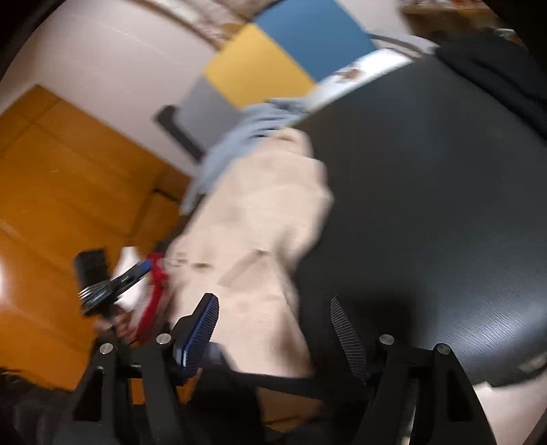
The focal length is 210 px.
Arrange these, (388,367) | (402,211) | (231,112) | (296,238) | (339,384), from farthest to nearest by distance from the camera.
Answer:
(231,112) → (296,238) → (402,211) → (339,384) → (388,367)

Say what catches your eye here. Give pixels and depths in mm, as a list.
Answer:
- dark round table [427, 205]: 169 mm

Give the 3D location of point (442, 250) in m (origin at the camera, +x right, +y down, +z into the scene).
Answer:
(0.150, 0.011, 0.142)

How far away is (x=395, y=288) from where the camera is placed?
163mm

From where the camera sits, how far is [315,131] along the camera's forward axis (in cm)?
38.5

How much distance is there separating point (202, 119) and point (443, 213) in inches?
48.28

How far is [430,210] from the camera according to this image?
0.541 ft

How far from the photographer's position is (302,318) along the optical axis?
0.222m

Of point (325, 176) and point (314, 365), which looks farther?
point (325, 176)

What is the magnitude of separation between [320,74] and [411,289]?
968 mm

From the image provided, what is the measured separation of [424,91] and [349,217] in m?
0.273

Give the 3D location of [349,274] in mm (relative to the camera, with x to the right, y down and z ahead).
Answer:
(79, 37, 206)

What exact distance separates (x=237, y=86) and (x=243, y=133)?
11.61 inches

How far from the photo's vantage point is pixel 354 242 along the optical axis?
219 millimetres

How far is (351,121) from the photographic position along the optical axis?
1.035 ft

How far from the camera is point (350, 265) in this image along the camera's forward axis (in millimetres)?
210

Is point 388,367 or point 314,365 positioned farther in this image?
point 314,365

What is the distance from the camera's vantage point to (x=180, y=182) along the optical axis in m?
1.566
